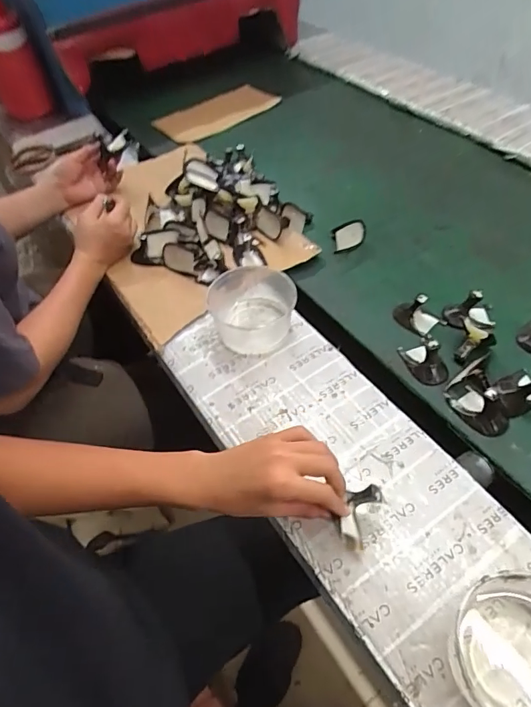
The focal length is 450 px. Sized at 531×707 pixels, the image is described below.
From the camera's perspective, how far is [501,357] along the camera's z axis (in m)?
0.615

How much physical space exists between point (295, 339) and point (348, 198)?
0.438m

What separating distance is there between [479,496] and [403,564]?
115 millimetres

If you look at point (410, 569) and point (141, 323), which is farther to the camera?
point (141, 323)

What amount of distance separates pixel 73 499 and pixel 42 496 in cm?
2.7

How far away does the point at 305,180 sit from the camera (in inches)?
47.63

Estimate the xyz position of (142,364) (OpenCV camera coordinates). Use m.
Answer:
(-0.219, 0.020, 0.810)

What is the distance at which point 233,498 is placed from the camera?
421mm

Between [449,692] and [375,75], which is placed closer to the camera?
[449,692]

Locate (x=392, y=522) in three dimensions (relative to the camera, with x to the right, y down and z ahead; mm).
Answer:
(132, 175, 469)

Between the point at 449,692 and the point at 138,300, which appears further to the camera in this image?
the point at 138,300

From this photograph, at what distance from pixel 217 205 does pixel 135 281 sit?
0.217 meters

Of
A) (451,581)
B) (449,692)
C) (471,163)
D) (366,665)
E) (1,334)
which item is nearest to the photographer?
(449,692)

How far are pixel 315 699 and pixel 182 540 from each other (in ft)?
2.536

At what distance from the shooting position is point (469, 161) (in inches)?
37.25

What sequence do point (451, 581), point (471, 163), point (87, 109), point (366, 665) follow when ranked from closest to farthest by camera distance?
point (451, 581)
point (471, 163)
point (366, 665)
point (87, 109)

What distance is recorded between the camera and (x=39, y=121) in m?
1.259

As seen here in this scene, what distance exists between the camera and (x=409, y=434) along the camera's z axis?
20.92 inches

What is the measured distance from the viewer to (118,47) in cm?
118.1

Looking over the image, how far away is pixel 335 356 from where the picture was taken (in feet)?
2.003

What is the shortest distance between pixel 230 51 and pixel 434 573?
1.374 meters

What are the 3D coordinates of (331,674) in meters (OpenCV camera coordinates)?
(0.159, 0.776, 1.096)

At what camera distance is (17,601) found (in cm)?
27.1
